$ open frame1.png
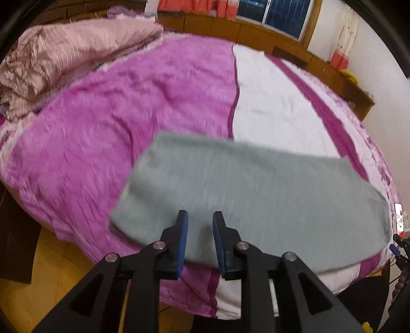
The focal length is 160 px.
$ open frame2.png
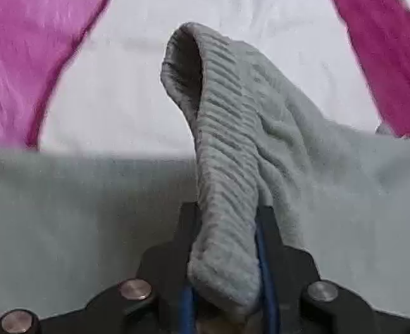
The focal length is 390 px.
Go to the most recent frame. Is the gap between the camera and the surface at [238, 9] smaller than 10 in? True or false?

false

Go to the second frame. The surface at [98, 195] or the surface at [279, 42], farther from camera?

the surface at [279, 42]

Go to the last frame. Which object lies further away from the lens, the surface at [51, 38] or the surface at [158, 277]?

the surface at [51, 38]

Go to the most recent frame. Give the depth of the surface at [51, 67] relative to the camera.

roughly 10.6 in

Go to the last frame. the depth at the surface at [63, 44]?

roughly 11.5 in

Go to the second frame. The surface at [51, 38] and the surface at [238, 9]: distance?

roughly 8.0 in

